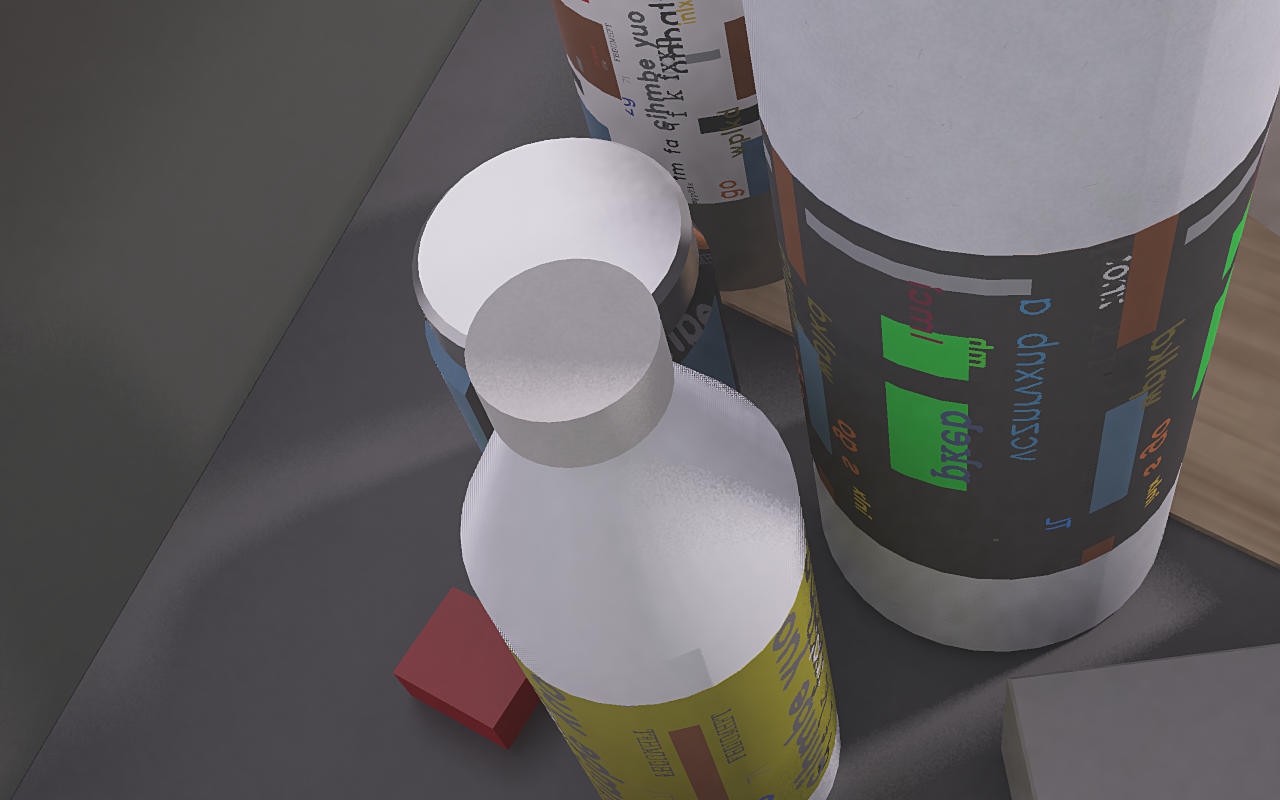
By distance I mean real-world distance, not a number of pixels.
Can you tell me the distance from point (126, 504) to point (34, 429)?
0.059m

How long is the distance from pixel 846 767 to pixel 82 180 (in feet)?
1.005

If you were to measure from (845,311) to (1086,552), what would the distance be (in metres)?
0.095

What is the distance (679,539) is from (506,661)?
0.143 metres

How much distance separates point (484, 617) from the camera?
0.370 metres

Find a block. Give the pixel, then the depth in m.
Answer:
[468,671], 0.362 m

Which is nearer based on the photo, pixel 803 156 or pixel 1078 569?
pixel 803 156

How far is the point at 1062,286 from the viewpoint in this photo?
233 mm

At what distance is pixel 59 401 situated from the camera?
480 mm

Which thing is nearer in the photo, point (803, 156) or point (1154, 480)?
point (803, 156)

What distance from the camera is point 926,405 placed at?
27.0 cm

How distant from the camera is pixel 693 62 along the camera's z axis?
1.160ft

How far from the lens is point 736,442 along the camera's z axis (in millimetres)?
242

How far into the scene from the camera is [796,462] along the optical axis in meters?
0.396

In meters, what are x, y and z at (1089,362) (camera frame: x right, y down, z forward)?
(0.079, -0.007, 0.253)

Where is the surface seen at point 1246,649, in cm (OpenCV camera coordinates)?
(12.6, 5.2, 30.1)

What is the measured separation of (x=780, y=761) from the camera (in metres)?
0.300

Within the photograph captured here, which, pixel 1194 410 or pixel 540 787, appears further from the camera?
pixel 540 787
